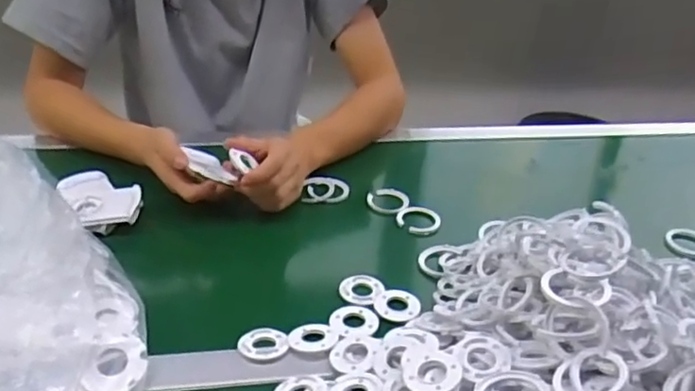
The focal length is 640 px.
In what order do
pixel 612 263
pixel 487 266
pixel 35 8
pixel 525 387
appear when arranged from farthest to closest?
1. pixel 35 8
2. pixel 487 266
3. pixel 612 263
4. pixel 525 387

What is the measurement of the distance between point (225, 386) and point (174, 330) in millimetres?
663

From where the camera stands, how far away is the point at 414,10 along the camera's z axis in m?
2.586

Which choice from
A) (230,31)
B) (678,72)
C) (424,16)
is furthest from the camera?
(424,16)

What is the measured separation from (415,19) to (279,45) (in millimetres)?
1802

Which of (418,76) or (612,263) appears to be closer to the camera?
(612,263)

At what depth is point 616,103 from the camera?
2.396 meters

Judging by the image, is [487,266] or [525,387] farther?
[487,266]

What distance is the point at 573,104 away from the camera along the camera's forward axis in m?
2.500

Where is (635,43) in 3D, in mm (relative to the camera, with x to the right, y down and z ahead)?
(1026, -539, 2260)

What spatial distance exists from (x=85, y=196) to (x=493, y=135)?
1.888 feet

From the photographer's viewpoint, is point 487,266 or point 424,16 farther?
point 424,16

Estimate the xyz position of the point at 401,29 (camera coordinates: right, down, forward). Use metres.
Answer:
(0.225, -0.688, 2.637)

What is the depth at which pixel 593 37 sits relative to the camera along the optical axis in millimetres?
2331

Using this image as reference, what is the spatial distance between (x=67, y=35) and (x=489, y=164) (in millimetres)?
619

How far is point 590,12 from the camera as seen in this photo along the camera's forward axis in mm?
2285

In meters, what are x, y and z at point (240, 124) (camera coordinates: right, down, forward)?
(-0.166, -0.110, 0.981)

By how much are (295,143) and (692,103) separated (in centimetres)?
199.4

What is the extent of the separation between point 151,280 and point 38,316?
629 millimetres

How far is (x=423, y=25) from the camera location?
2.635m

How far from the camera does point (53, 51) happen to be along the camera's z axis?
33.34 inches

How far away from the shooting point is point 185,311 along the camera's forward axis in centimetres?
113.7

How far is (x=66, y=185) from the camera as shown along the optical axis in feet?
2.421
